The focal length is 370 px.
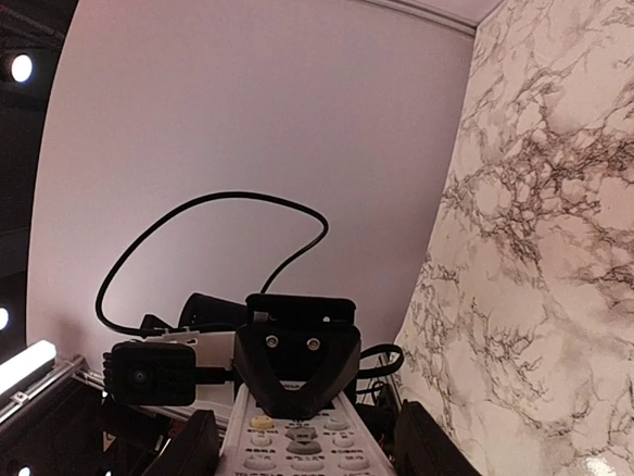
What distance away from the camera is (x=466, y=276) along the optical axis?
486 millimetres

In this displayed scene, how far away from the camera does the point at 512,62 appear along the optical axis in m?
0.449

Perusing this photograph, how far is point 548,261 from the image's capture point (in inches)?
12.01

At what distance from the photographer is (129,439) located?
2.870 feet

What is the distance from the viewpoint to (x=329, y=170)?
2.418 ft

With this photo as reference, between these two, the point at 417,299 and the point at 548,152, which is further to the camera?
the point at 417,299

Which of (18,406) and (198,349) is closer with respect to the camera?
(198,349)

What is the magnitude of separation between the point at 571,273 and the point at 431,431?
270 mm

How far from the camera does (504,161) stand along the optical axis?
0.443 metres

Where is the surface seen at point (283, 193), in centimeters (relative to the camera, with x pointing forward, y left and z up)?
(74.5, 6.6, 8.8)

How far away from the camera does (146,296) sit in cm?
77.9

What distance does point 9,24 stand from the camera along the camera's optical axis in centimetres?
153.7

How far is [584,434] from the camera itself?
193 mm

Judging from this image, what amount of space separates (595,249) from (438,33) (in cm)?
63.6

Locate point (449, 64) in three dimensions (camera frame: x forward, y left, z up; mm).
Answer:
(704, -286, 365)

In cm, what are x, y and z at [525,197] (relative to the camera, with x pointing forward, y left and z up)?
(37.2, -23.3, 4.5)

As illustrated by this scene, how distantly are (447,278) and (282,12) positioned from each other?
2.031ft

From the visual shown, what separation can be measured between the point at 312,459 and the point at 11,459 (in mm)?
3686

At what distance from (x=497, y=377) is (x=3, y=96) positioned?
9.611 ft

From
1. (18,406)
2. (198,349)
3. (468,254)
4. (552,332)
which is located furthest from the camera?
(18,406)

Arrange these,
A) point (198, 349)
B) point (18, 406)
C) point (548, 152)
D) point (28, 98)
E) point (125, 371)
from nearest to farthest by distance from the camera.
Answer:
point (125, 371) → point (198, 349) → point (548, 152) → point (18, 406) → point (28, 98)

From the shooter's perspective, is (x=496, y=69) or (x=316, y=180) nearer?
(x=496, y=69)

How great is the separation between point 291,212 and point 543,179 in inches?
19.70
